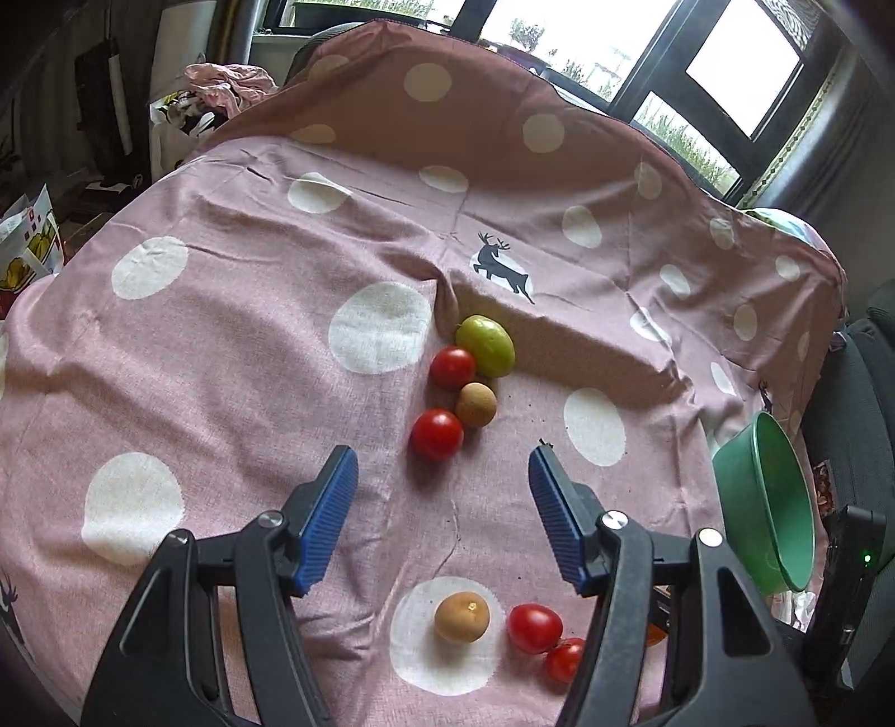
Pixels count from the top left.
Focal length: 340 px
i wonder if the smaller green fruit is wider than 4 cm
Yes or no? -> No
Which lies at the greater depth: the cherry tomato near <436, 435> or the smaller green fruit? -> The smaller green fruit
Along its longest axis, how long is the smaller green fruit? -> 5 cm
